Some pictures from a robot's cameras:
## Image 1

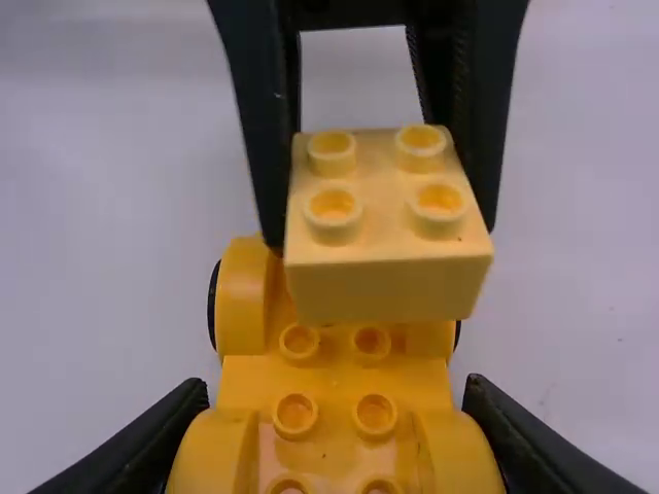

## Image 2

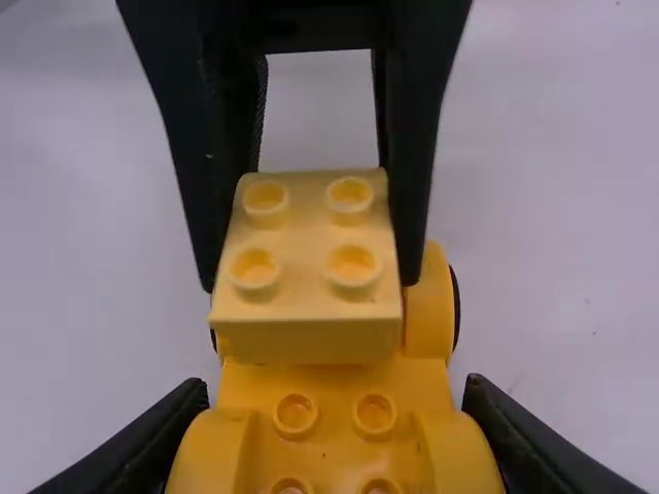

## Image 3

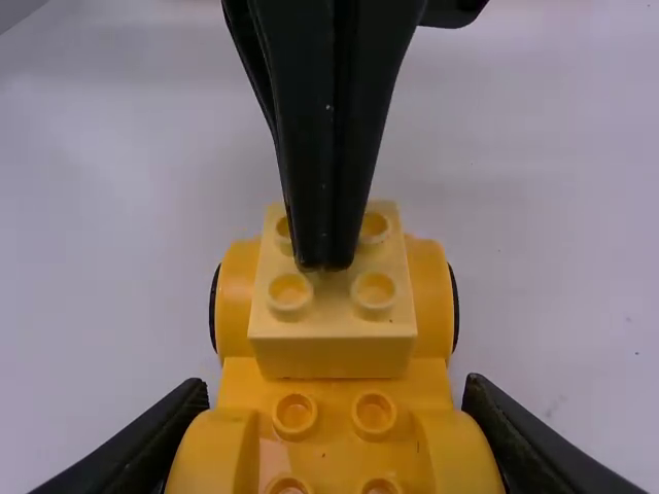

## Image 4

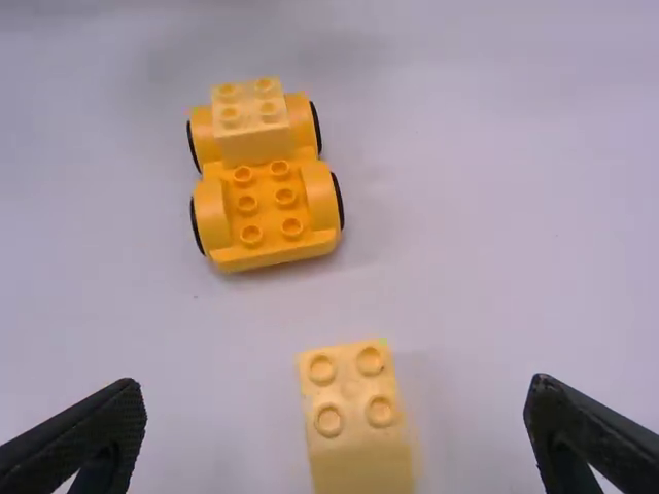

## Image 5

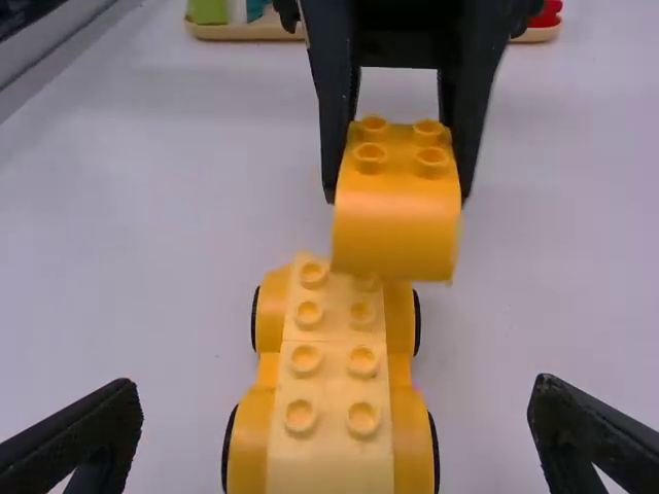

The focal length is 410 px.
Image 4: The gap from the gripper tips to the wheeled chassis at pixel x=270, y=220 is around 8.8 cm.
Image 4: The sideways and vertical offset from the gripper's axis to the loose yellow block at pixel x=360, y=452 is 0.8 cm right and 2.8 cm down.
